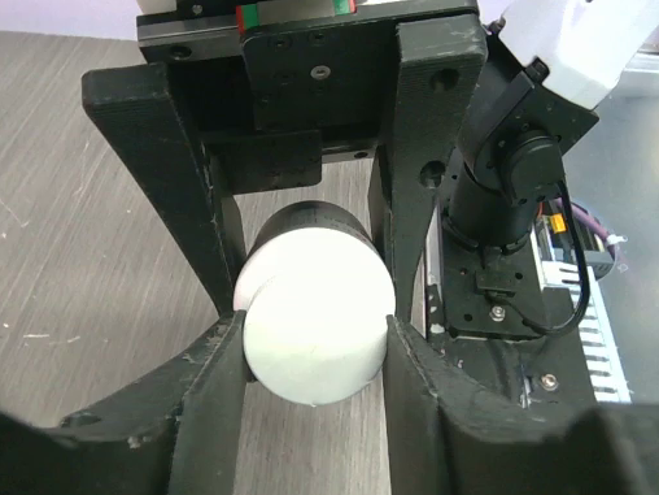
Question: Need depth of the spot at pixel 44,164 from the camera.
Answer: It's about 444 millimetres away.

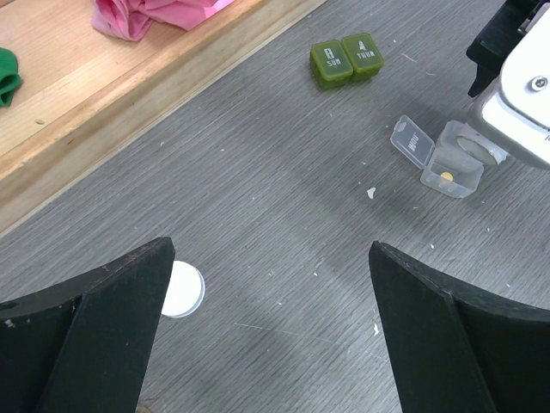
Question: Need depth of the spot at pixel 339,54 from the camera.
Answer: It's about 297 millimetres away.

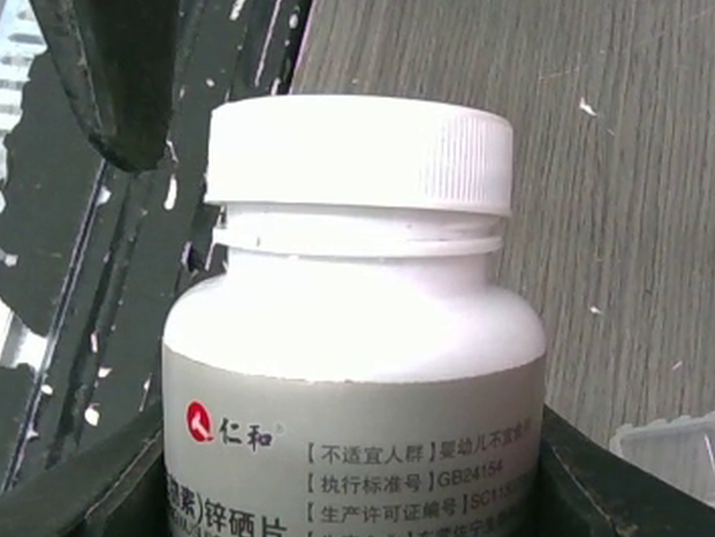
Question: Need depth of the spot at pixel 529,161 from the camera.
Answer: It's about 299 millimetres away.

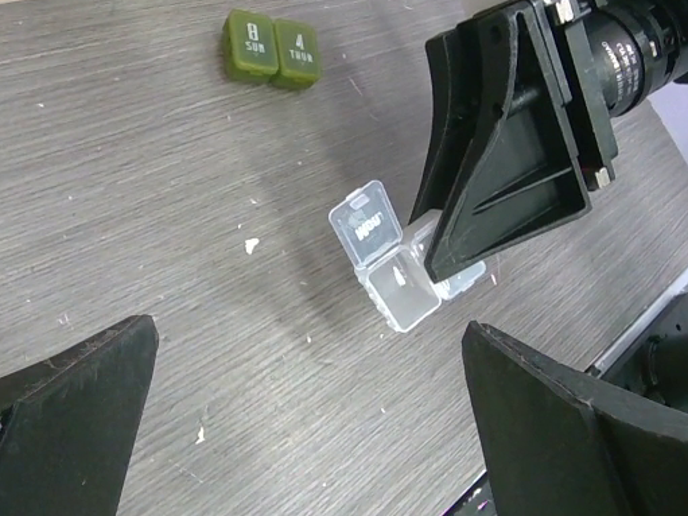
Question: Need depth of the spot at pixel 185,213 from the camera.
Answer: It's about 285 millimetres away.

